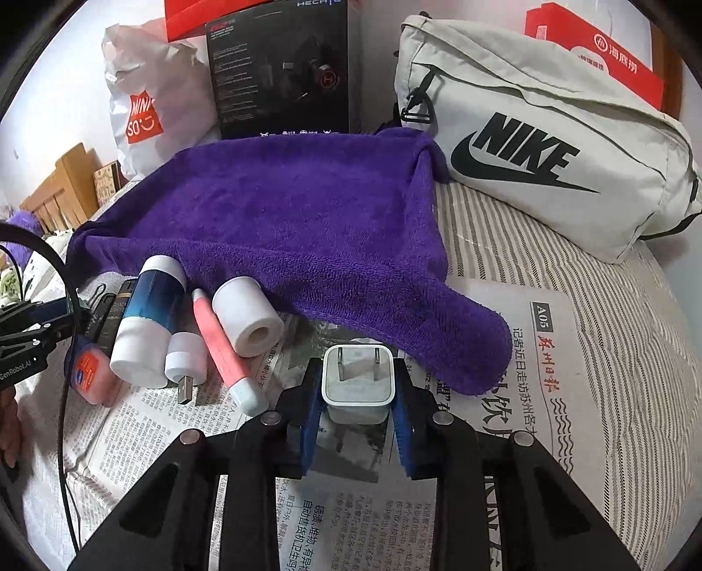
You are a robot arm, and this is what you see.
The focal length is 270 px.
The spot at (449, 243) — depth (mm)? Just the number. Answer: 190
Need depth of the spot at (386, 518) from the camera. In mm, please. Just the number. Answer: 82
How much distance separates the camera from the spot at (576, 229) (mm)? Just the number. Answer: 183
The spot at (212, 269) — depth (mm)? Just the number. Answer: 136
